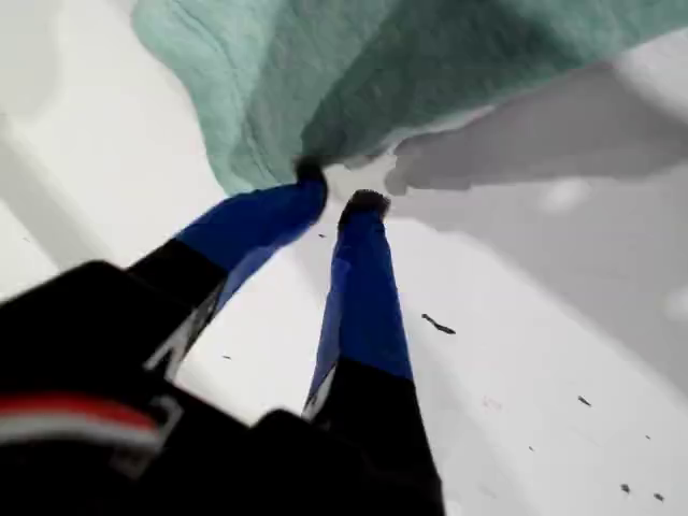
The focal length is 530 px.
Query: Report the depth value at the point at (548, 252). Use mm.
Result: Looks like 157 mm.
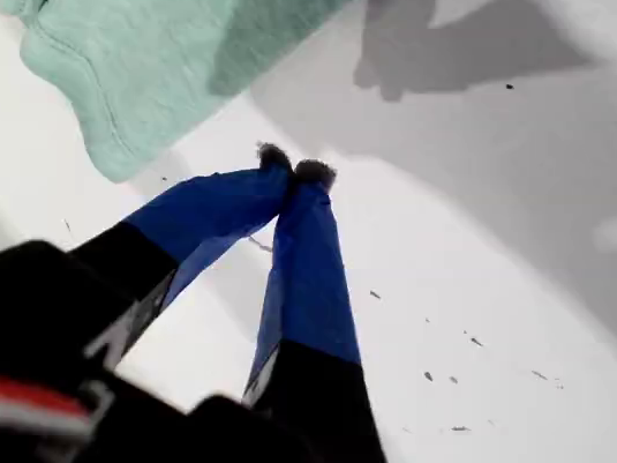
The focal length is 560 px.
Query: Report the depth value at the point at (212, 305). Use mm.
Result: Looks like 277 mm.
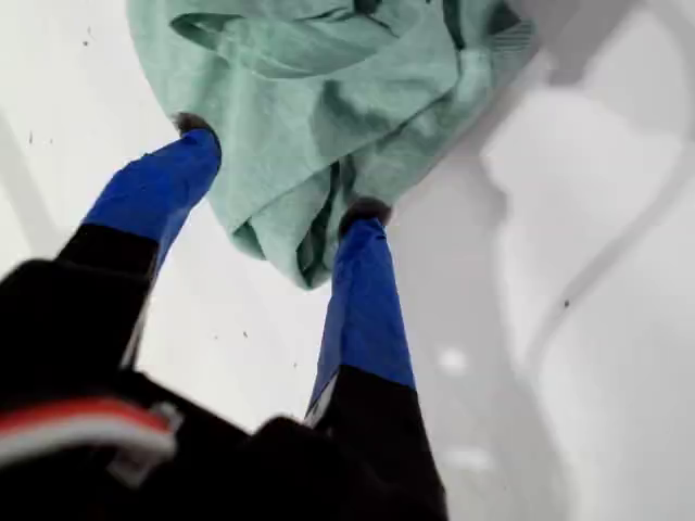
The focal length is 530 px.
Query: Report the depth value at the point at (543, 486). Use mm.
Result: Looks like 264 mm.
